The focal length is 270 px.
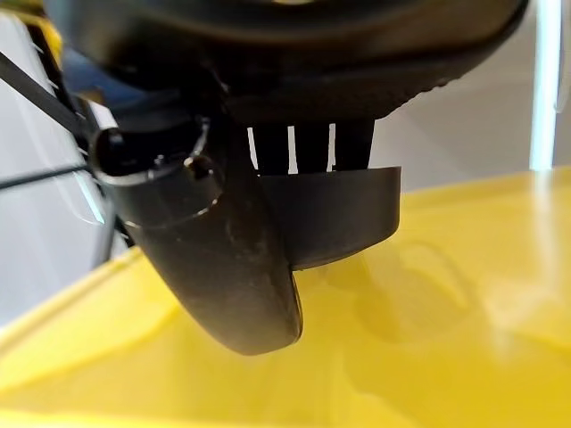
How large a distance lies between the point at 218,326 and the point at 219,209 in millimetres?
34

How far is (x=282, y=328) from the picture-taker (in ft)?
0.238

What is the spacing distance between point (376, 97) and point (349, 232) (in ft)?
0.132

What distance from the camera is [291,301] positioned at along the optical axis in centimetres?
7.3

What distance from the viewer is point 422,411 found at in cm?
13.7

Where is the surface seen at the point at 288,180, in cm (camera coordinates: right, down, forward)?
(0.1, -1.2, 7.8)

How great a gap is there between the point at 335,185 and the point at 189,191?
4.6 cm

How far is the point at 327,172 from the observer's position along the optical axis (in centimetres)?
8.2

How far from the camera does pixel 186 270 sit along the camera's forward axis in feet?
0.195

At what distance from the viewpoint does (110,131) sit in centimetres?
5.5

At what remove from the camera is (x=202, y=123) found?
2.09 inches

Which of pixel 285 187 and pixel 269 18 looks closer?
pixel 269 18

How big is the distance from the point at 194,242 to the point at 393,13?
5.2 centimetres

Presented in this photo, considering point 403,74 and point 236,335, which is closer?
point 403,74

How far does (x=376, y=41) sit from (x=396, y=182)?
0.216 ft

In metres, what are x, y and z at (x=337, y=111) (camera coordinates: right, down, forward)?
(0.013, -0.027, 0.066)

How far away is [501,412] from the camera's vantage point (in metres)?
0.126

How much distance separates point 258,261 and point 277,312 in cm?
1.7

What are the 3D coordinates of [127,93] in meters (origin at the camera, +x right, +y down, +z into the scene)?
(-0.030, -0.025, 0.052)

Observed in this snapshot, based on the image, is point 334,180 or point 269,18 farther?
point 334,180

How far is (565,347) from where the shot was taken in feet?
0.476
